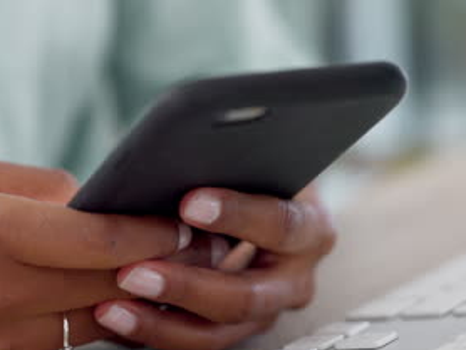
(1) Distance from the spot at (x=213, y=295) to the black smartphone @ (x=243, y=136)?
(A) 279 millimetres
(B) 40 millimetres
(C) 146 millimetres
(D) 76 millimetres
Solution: D
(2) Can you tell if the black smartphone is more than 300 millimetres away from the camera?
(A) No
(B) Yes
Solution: B
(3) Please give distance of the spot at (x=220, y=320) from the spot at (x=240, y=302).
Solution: 10 millimetres
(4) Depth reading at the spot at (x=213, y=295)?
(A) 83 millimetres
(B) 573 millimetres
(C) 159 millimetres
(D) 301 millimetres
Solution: B
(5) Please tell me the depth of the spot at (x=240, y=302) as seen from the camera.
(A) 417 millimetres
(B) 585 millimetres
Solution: B
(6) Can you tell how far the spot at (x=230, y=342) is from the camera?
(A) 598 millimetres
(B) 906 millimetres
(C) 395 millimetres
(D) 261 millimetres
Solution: A
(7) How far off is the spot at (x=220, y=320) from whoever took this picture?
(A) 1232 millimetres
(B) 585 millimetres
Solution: B
